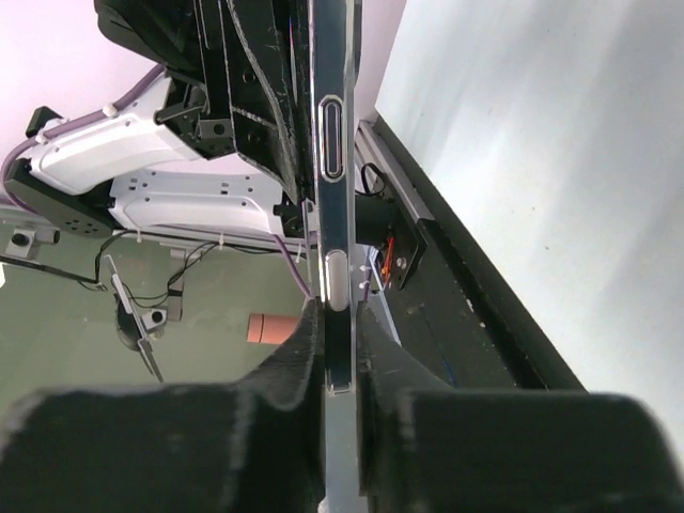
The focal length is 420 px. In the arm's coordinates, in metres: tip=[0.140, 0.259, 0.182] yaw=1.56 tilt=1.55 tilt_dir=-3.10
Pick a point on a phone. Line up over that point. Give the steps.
Phone: pixel (333, 160)
Spot straight below the gripper: (682, 360)
Offset right in the picture ≈ 0.059 m, after correcting for the viewing angle (in raw pixels, the point is left of the landing spot)
Offset up in the picture ≈ 0.005 m
Picture right, in the arm's axes = (cos(yaw), sin(yaw)) = (cos(1.56), sin(1.56)) = (0.011, 1.000)
Picture up, in the arm's axes = (-sin(yaw), cos(yaw)) = (-1.000, 0.011)
Move = offset right · picture right + offset up · picture up = 0.059 · (0.011, 1.000) + 0.005 · (-1.000, 0.011) = (-0.004, 0.059) m
Goal = tip + move = (0.140, 0.259) + (-0.004, 0.059) = (0.136, 0.318) m
Length of the move = √((-0.004)² + 0.059²) = 0.059 m
Lined up before moving (within 0.02 m)? 0.059 ≥ 0.02, so no
